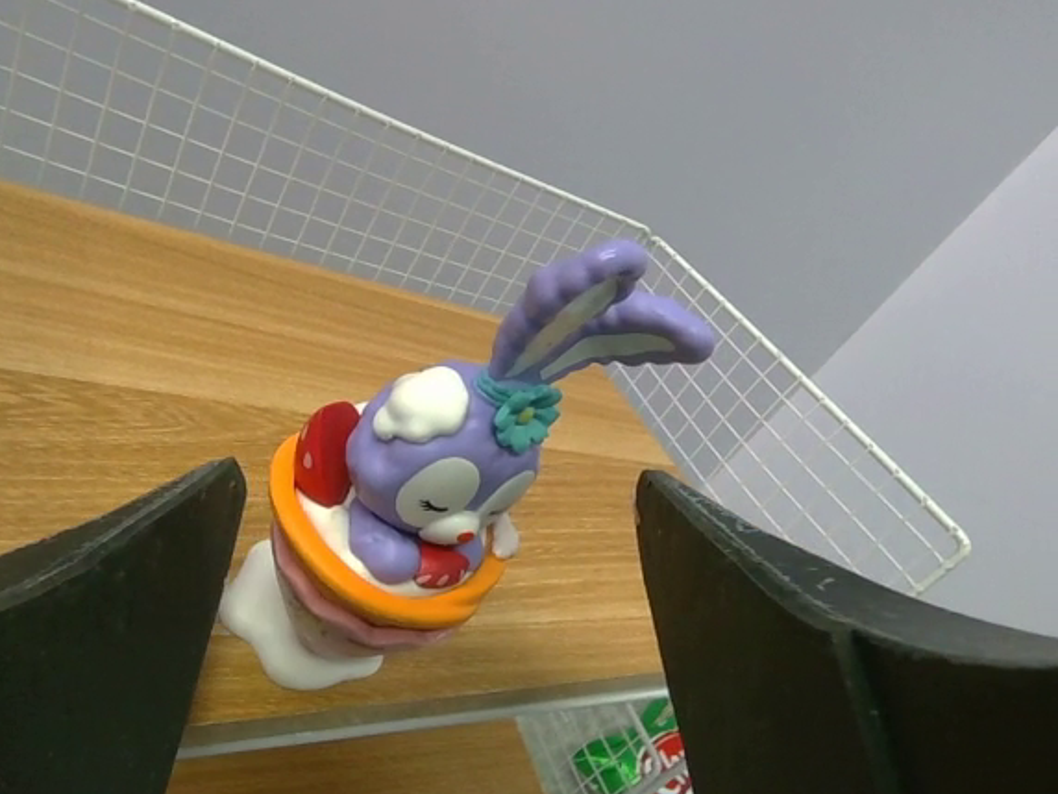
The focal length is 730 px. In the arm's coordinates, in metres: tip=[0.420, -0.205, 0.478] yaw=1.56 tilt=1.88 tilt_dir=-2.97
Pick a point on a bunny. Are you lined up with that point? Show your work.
Bunny: at (420, 506)
Where the gripper would land if lowered vertically: (342, 619)
Error right in the image: about -0.007 m, after correcting for the viewing angle (in raw pixels, the point is right of the landing spot)
Error up in the image: about -0.023 m, after correcting for the viewing angle (in raw pixels, the point is above the landing spot)
Image right, in the arm's axes = (cos(yaw), sin(yaw)) = (cos(1.56), sin(1.56)) = (0.011, 1.000)
Image up, in the arm's axes = (-sin(yaw), cos(yaw)) = (-1.000, 0.011)
Move = error right * image right + error up * image up = -0.007 * (0.011, 1.000) + (-0.023) * (-1.000, 0.011) = (0.023, -0.007) m
Goal = tip + move = (0.420, -0.205) + (0.023, -0.007) = (0.443, -0.212) m
Distance to move = sqrt(0.023^2 + (-0.007)^2) = 0.024 m
Lined up (within 0.02 m)? 0.024 >= 0.02, so no
